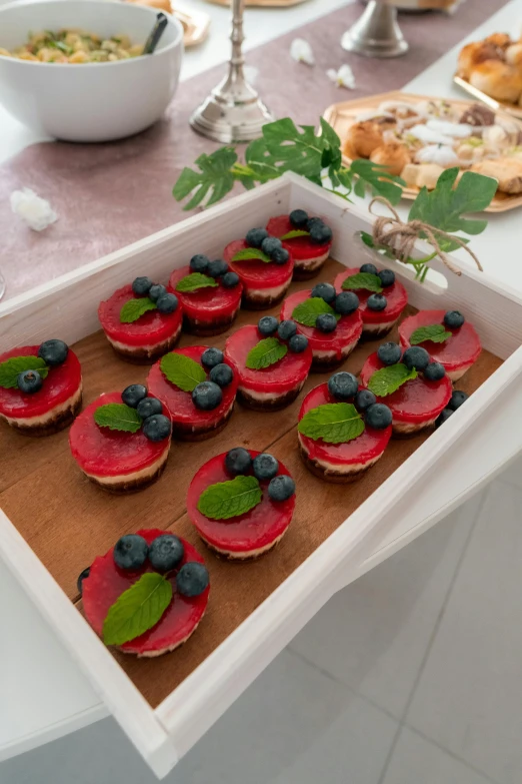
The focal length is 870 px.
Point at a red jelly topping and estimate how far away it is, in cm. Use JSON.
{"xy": [122, 581], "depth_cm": 42.3}
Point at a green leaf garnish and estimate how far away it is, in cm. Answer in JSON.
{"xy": [137, 609], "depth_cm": 40.3}
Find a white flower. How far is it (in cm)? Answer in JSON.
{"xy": [32, 209], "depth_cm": 67.4}
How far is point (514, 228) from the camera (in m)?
0.755
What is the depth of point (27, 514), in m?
0.478
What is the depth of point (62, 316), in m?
0.548
